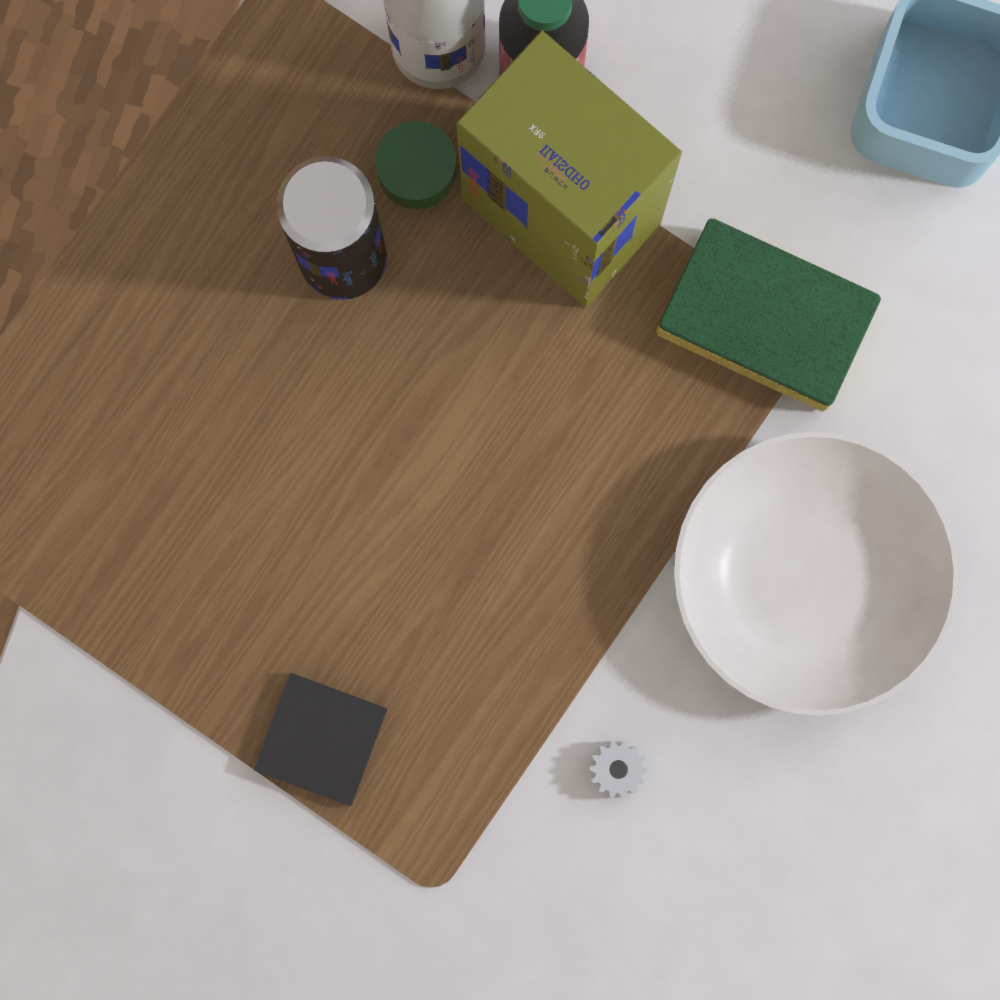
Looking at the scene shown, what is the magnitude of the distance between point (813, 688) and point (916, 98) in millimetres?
365

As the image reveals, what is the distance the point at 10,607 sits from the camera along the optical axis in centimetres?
192.3

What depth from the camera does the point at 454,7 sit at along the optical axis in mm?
1189

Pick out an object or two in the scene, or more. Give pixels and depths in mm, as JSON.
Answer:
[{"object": "bowl", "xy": [816, 573], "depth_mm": 1265}, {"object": "cylinder", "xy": [416, 164], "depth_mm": 1273}]

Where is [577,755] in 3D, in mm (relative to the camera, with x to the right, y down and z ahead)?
(46, 150, 1257)

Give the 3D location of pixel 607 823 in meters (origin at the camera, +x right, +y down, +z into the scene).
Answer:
(0.063, 0.190, 1.253)

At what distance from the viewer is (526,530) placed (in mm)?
1270

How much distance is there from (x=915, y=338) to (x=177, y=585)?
0.47 m

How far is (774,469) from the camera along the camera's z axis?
1258 millimetres

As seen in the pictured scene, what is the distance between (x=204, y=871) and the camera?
1250 mm

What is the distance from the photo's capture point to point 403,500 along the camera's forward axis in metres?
1.27

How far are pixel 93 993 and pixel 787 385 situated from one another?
53.8 cm

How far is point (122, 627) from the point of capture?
126.4cm

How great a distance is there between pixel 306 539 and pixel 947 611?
14.83 inches

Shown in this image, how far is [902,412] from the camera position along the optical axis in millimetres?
1280
